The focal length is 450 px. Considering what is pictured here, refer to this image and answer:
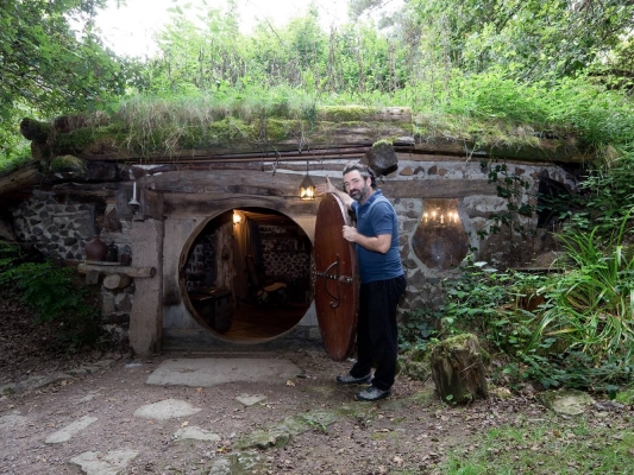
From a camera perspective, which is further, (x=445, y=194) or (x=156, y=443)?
(x=445, y=194)

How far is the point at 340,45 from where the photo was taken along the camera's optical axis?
266 inches

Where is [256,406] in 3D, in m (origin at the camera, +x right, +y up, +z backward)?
(-0.46, -1.29, -3.44)

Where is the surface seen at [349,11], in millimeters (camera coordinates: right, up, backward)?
(472, 3314, -6589)

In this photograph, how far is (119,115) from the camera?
4949 millimetres

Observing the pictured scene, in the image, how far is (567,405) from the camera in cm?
278

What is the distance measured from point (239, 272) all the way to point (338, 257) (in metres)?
6.90

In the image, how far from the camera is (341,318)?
11.6 feet

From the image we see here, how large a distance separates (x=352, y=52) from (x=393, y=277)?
259 inches

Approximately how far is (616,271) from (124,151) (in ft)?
15.9

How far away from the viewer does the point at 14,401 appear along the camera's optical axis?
3.94 meters

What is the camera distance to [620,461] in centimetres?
207

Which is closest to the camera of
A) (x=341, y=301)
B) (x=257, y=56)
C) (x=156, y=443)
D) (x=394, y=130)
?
(x=156, y=443)

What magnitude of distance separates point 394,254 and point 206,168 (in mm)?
2600

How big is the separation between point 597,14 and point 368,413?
6.27 metres

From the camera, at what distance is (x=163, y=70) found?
5.98m

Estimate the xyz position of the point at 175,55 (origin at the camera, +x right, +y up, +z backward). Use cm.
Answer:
(-194, 250, -626)

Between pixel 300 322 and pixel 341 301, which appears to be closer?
pixel 341 301

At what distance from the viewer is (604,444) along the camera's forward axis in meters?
2.24

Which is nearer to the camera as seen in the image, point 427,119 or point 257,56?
point 427,119

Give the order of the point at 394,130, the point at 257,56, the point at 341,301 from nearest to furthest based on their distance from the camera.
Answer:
the point at 341,301, the point at 394,130, the point at 257,56

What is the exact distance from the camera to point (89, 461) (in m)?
2.67

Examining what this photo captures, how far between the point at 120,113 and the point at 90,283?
192cm
